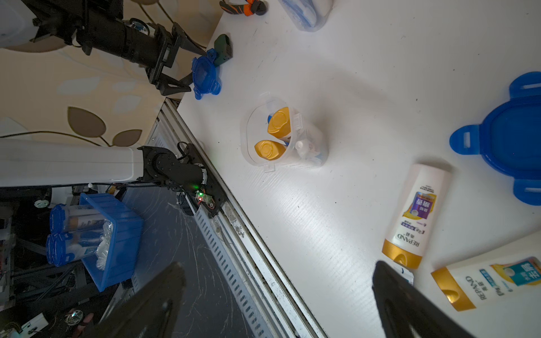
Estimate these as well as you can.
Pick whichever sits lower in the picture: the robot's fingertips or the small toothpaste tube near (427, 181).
the robot's fingertips

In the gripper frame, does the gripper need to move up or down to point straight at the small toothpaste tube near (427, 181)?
down

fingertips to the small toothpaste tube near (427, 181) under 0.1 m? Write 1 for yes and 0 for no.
0

